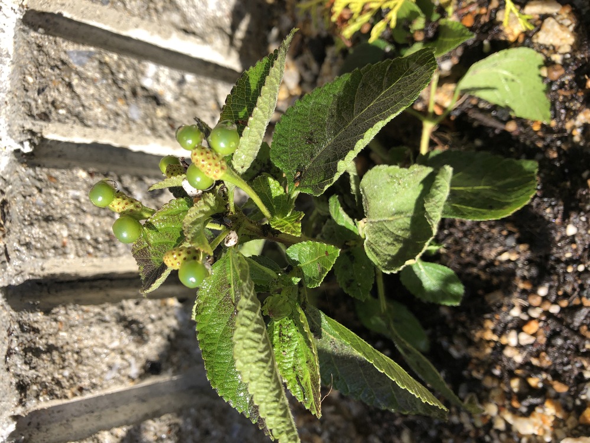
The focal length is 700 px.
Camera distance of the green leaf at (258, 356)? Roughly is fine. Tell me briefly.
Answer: 16 centimetres or so.
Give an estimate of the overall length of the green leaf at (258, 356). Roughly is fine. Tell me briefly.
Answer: It's 4 centimetres long.
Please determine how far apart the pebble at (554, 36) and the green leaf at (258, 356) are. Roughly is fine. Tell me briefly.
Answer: That's roughly 14 centimetres.
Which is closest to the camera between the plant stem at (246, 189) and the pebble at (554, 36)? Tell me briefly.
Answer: That would be the plant stem.
